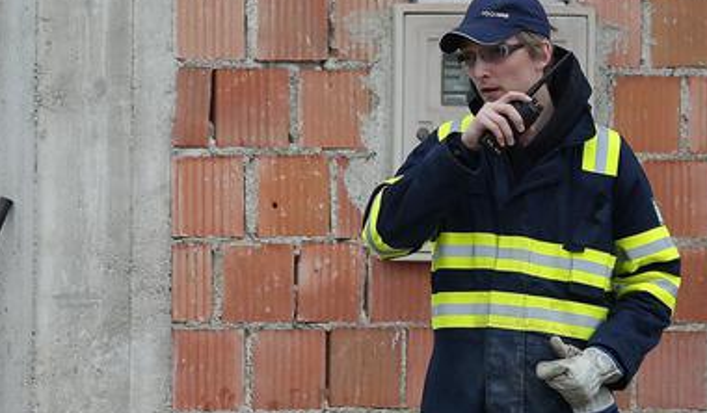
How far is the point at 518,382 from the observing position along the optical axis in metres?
13.2

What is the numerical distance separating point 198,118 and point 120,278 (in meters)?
0.60

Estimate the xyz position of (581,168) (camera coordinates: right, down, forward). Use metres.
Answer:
(0.56, -0.09, 13.50)

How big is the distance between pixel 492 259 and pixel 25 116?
5.46 m

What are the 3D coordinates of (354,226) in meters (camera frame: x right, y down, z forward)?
(0.00, 0.07, 18.84)

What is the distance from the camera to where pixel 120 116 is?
18.6 metres

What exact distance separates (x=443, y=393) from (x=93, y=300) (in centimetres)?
535

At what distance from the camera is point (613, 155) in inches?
535

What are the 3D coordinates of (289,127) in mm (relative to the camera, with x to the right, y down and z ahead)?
(-218, -269, 18723)

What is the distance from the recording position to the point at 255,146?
18710 millimetres

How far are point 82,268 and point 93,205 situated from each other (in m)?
0.22

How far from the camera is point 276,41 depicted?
61.3ft

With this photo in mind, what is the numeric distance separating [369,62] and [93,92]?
38.0 inches

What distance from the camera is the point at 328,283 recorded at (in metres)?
18.8

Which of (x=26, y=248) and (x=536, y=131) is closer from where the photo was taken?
(x=536, y=131)

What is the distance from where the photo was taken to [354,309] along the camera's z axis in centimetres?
1885

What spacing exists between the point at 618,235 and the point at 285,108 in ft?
17.1

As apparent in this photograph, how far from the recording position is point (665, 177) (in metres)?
19.2

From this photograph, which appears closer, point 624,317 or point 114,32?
point 624,317

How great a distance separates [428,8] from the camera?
61.6ft
